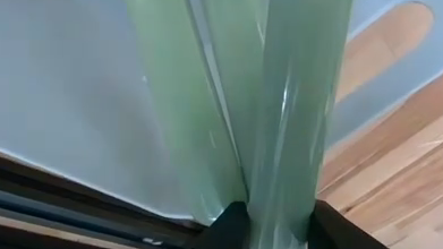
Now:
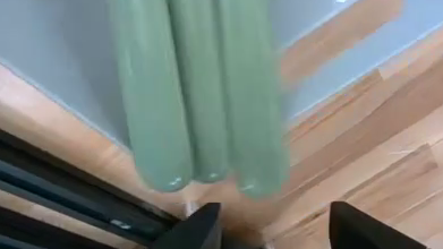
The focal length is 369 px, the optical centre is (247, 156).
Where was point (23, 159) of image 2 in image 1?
[54, 194]
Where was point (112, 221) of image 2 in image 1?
[144, 239]
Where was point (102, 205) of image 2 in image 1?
[134, 227]
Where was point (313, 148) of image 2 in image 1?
[339, 150]
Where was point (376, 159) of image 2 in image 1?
[407, 152]
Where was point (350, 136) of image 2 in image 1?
[378, 134]
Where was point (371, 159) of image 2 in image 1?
[401, 152]
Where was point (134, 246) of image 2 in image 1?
out of view
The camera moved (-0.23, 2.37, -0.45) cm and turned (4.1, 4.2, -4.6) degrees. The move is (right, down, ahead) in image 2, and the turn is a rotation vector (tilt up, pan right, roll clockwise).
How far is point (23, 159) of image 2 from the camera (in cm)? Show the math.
Same point in image 1: (54, 194)
Lens distortion: small
Corrected for the turn = (54, 194) rotated by (-4.1, -4.2, 4.6) degrees = (13, 206)
Parallax in y = 206 - 159 = 47 px
Pixels from centre = 206 - 156 = 50 px
Depth = (focal length * move down - pixels from centre * move ahead) / parallax = (369 * 2.37 - 50 * (-0.45)) / 47 = (874.53 - (-22.5)) / 47 = 897.03 / 47 = 19.1 cm
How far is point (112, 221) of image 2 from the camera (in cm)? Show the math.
Same point in image 1: (144, 239)
Lens distortion: small
Corrected for the turn = (144, 239) rotated by (-4.1, -4.2, 4.6) degrees = (104, 260)
Parallax in y = 260 - 221 = 39 px
Pixels from centre = 260 - 156 = 104 px
Depth = (focal length * move down - pixels from centre * move ahead) / parallax = (369 * 2.37 - 104 * (-0.45)) / 39 = (874.53 - (-46.8)) / 39 = 921.33 / 39 = 23.6 cm
